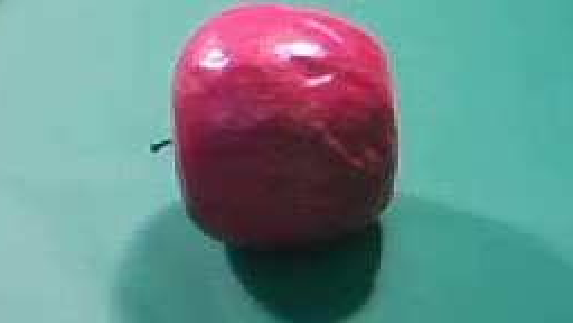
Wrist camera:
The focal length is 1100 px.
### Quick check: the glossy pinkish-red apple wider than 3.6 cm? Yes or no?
yes

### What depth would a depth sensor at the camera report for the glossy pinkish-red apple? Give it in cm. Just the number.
32.5

